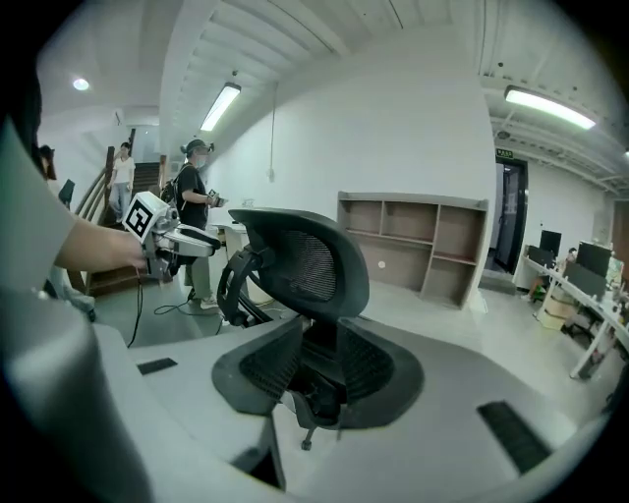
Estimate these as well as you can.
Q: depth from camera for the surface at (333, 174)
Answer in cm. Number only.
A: 116
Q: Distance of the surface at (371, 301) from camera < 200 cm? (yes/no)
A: Yes
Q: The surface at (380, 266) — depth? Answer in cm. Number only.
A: 103
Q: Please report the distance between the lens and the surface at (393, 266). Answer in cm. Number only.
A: 96
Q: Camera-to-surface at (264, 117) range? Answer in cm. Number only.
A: 162
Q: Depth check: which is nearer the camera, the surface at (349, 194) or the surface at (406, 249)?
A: surface at (406, 249)
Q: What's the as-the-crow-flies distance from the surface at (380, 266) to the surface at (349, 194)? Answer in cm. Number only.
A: 58
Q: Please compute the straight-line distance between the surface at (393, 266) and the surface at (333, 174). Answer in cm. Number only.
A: 87
